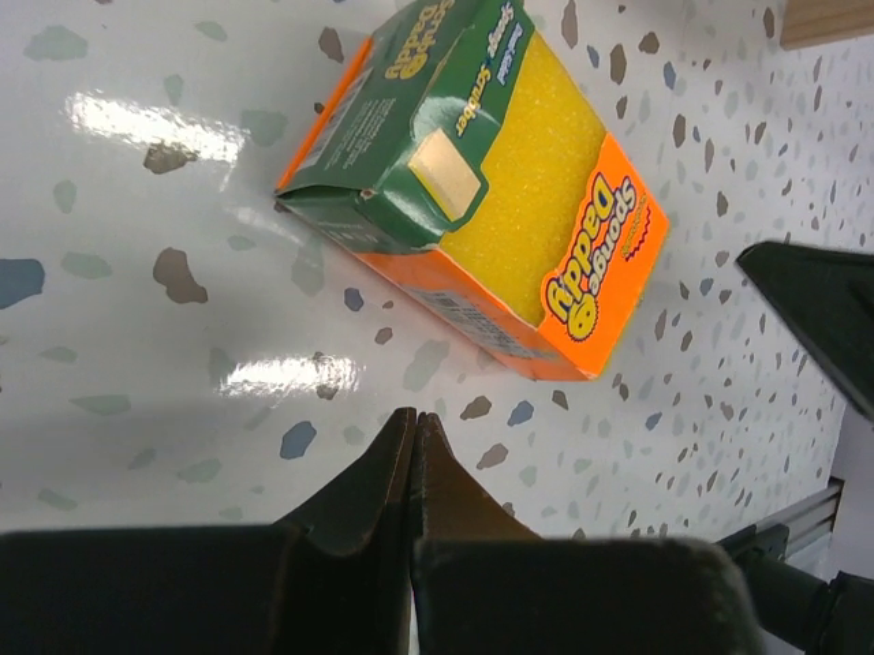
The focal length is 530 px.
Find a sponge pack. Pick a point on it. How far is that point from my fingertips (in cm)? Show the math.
Where the fingertips would meet: pixel (416, 419), depth ~ 14.8 cm
Sponge pack: pixel (456, 160), depth ~ 13.6 cm
Forward = object depth - fingertip depth = 13.6 - 14.8 = -1.2 cm
Right of the fingertips ~ 1.1 cm
Down from the fingertips ~ -6.8 cm
Distance = sqrt(forward**2 + right**2 + down**2) = sqrt((-1.2)**2 + 1.1**2 + (-6.8)**2) = 7.0 cm
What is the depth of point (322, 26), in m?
0.176
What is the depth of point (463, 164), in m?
0.137
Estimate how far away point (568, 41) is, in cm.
24.7
